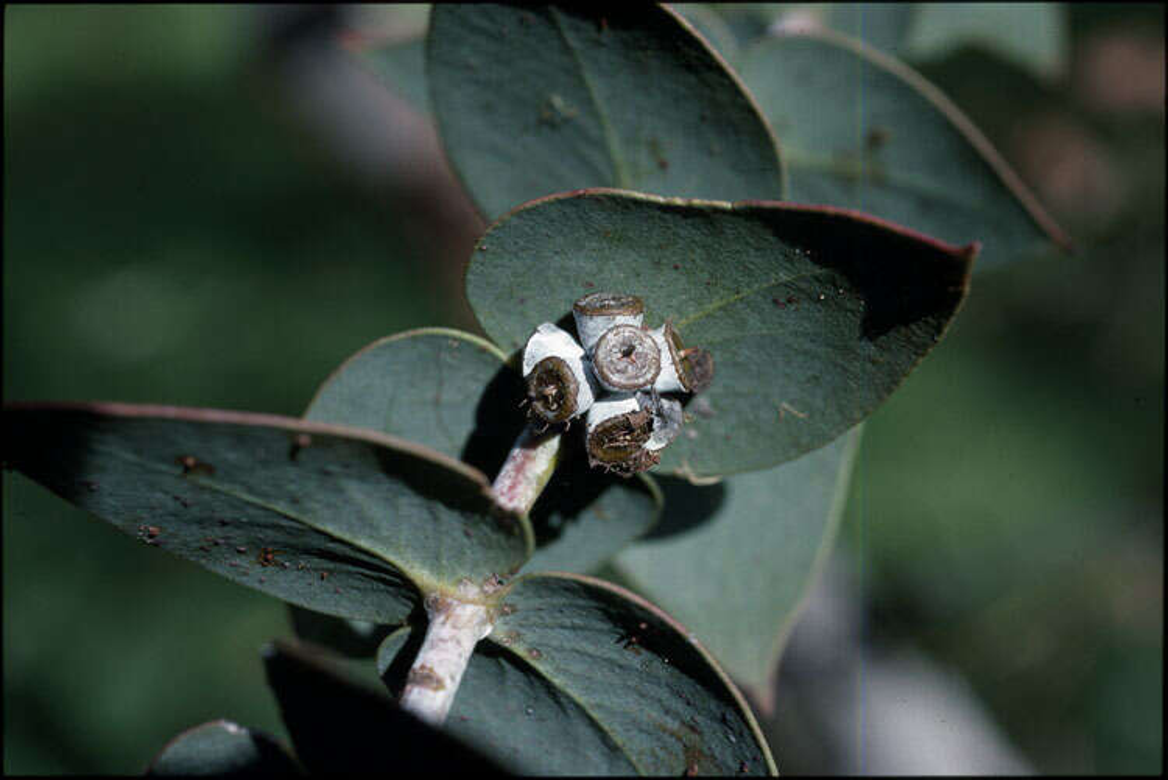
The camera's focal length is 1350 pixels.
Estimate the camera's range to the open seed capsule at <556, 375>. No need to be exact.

Depth: 12 cm.

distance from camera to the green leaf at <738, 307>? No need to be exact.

I'd estimate 13 cm.

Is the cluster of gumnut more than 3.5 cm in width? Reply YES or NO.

NO

